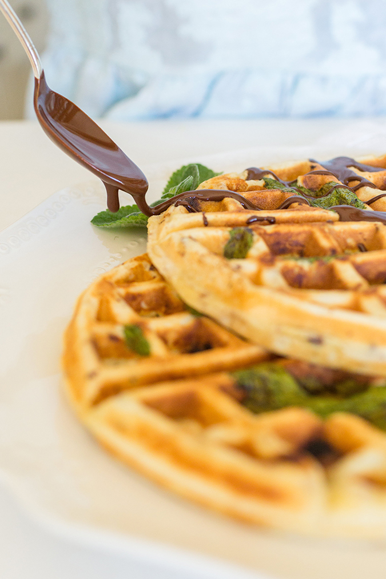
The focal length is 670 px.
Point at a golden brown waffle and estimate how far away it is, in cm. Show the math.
Location: (156, 324)
Endpoints: (66, 335), (265, 352)
Span in the image = √((265 - 66)² + (352 - 335)²) = 200 px
Physical span ≈ 7.1 cm
Depth = focal length · physical span / span in the image = 670 · 7.1 / 200 = 23.8 cm
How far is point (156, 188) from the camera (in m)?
0.373
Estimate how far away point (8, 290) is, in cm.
28.0
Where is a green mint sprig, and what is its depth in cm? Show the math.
Location: (170, 190)
Endpoints: (98, 226), (208, 168)
Span in the image = √((208 - 98)² + (226 - 168)²) = 124 px
Physical span ≈ 6.3 cm
Depth = focal length · physical span / span in the image = 670 · 6.3 / 124 = 34.0 cm
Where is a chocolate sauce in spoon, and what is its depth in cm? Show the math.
Location: (87, 143)
Endpoints: (35, 80), (141, 196)
Span in the image = √((141 - 35)² + (196 - 80)²) = 157 px
Physical span ≈ 7.1 cm
Depth = focal length · physical span / span in the image = 670 · 7.1 / 157 = 30.3 cm
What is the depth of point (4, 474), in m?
0.206
